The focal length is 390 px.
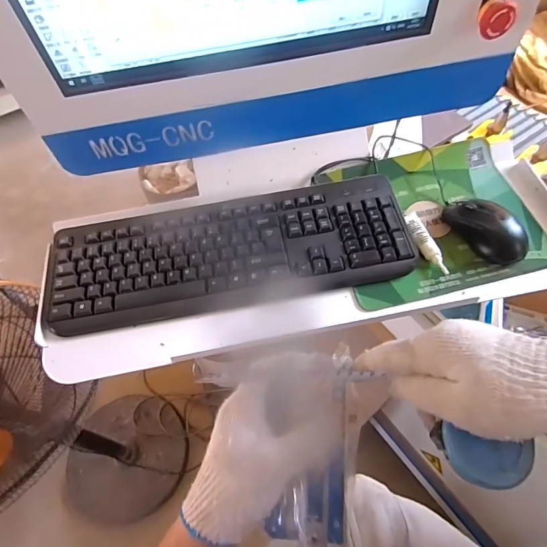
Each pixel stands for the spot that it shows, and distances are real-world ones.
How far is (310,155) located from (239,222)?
0.494ft

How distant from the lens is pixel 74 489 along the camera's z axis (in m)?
1.408

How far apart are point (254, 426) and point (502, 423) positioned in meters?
0.181

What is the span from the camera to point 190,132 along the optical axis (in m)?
0.506

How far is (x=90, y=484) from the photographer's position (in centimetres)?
141.3

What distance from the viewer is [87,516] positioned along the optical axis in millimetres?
1432

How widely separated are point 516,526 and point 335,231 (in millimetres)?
944

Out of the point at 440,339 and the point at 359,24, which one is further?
the point at 359,24

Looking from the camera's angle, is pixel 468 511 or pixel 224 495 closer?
pixel 224 495

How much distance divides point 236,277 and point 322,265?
10.3 centimetres

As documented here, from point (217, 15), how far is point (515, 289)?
445 mm

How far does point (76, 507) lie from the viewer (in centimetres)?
141.8

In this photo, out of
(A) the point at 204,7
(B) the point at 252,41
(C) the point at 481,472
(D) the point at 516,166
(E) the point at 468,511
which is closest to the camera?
(C) the point at 481,472

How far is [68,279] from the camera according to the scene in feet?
1.557

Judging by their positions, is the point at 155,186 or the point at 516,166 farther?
the point at 155,186

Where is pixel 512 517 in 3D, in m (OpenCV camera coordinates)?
(0.572, 0.585, 0.928)

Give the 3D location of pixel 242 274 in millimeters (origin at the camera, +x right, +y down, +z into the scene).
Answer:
(-37, 1, 461)

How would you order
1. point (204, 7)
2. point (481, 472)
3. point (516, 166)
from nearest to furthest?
point (481, 472), point (204, 7), point (516, 166)

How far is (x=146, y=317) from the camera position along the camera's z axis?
1.501 ft

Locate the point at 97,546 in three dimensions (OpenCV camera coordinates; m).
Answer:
(-0.650, 1.008, 1.431)

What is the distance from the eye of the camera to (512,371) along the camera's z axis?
25.8 centimetres

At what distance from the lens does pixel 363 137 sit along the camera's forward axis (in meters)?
0.552

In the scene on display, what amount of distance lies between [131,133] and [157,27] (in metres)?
0.136
